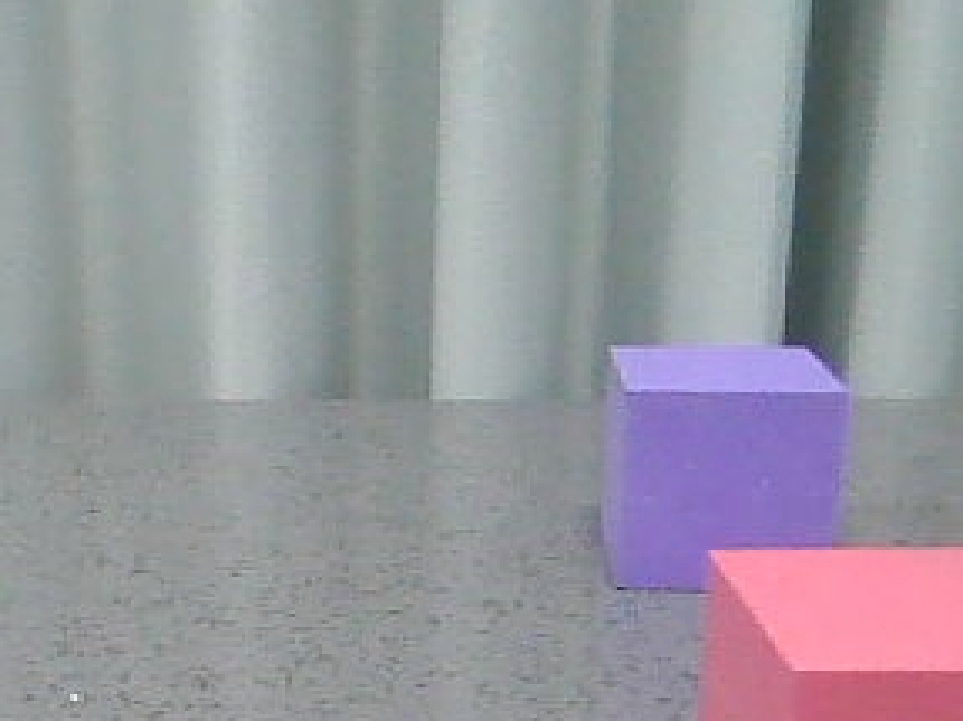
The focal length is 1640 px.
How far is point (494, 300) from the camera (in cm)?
69.6
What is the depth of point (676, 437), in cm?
46.3
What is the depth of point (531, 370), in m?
0.71
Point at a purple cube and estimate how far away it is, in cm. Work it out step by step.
Location: (723, 430)
Opposite edges: (605, 467), (843, 467)
Apparent size = 843 - 605 = 238 px
Real size ≈ 6.5 cm
Depth = focal length × real size / apparent size = 1640 × 6.5 / 238 = 44.8 cm
